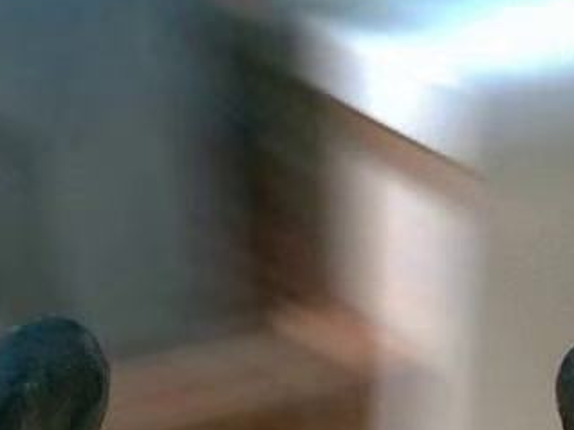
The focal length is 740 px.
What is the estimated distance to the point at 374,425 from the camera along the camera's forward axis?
0.489 metres

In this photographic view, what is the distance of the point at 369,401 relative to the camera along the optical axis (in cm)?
48.9

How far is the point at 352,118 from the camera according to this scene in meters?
0.436

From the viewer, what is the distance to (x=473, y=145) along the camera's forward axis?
1.092ft

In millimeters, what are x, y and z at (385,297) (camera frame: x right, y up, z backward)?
(59, -50, -443)

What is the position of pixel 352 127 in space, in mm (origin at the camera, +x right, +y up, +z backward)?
(38, 50, -439)

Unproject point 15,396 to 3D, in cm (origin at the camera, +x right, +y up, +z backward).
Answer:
(-2.7, -1.8, -7.2)

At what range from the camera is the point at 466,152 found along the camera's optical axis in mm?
336

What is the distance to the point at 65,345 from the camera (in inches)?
3.46

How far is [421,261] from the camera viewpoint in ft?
1.318

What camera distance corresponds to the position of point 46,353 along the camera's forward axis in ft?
0.274

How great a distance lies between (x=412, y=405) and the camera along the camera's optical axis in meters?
0.438
